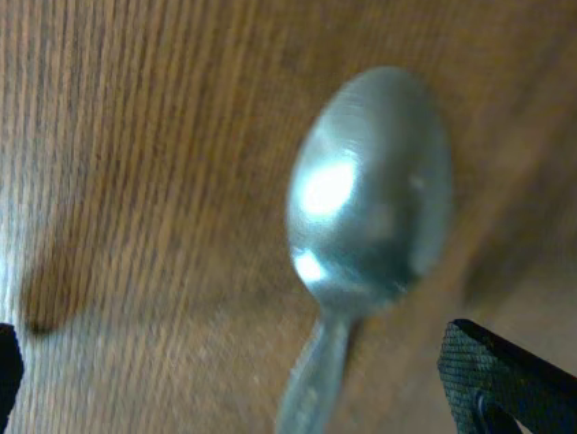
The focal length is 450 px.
(1) State the lateral offset of the handle @ (316,378) with respect to the gripper tips.
Solution: 2.2 centimeters right.
(2) In the wrist camera image, what side-to-side and up-down translation aligns the tool tip with the spoon @ (371,200)?
Solution: 2.8 centimeters right, then 3.2 centimeters up.
(3) Vertical misalignment, gripper frame, to the handle @ (316,378): how much and which way?
Solution: 2.0 centimeters down.
(4) Quick one: depth of the spoon @ (371,200)?
Solution: About 8.6 centimeters.
(5) How far does the handle @ (316,378) lie from the point of view of this shot?
Solution: About 11.2 centimeters.
